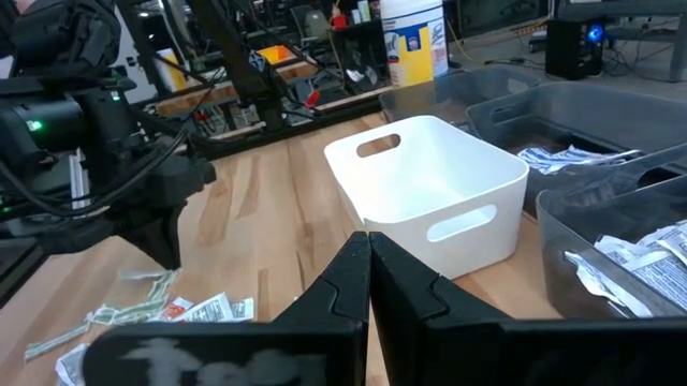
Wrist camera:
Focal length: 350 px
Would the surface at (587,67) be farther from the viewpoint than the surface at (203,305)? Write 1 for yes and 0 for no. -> 1
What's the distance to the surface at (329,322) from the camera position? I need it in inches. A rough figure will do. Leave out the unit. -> 2
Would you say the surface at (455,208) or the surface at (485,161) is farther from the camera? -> surface at (485,161)
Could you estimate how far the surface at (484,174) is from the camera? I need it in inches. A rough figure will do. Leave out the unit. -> 13
